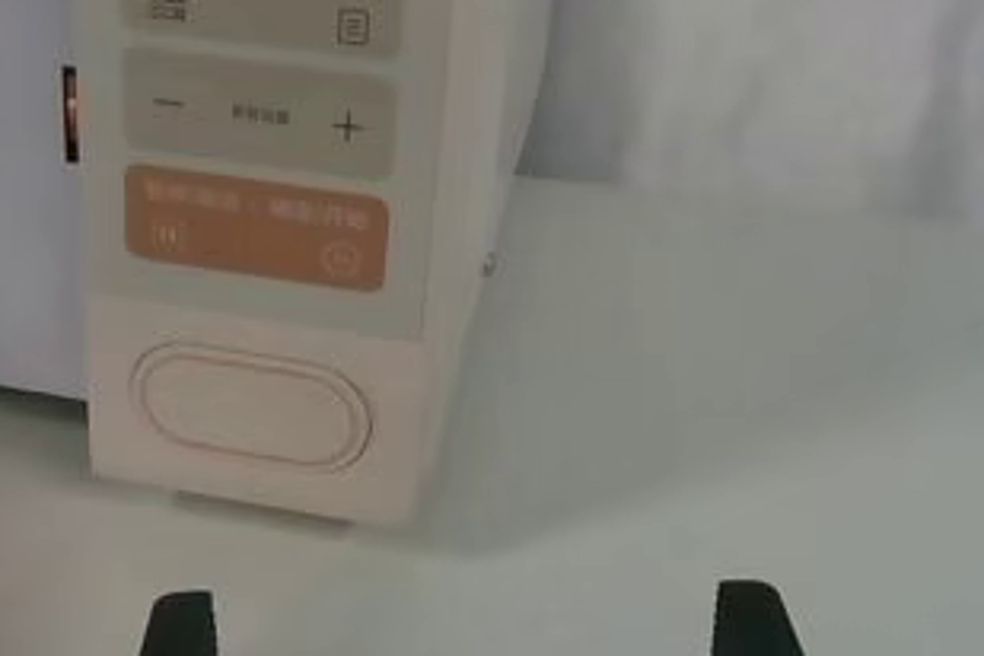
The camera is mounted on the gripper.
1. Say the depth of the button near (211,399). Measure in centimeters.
29 centimeters
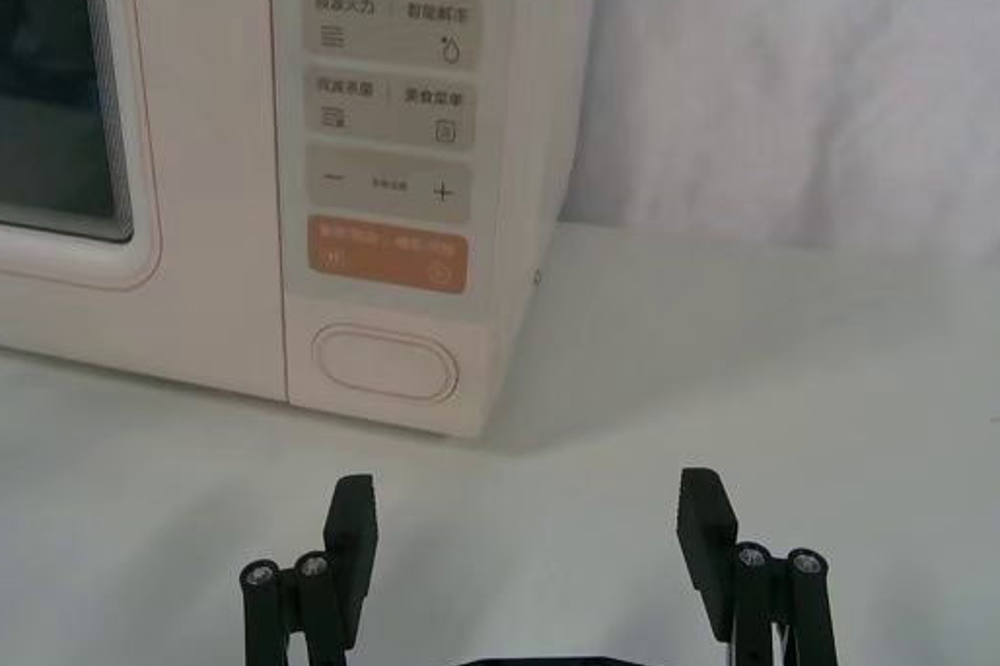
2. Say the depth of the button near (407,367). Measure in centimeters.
29 centimeters
